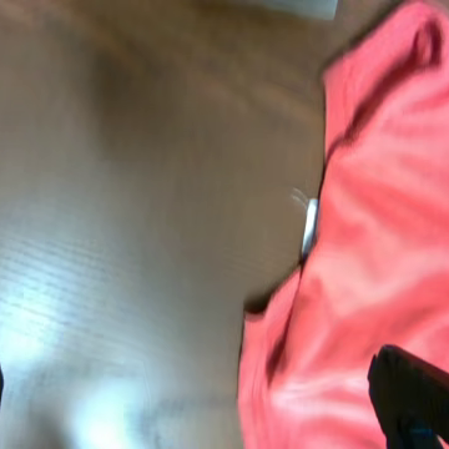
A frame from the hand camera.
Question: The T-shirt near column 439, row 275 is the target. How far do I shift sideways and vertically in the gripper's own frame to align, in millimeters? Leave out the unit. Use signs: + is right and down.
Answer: (185, 90)

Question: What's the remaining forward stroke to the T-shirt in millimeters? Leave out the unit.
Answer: 177

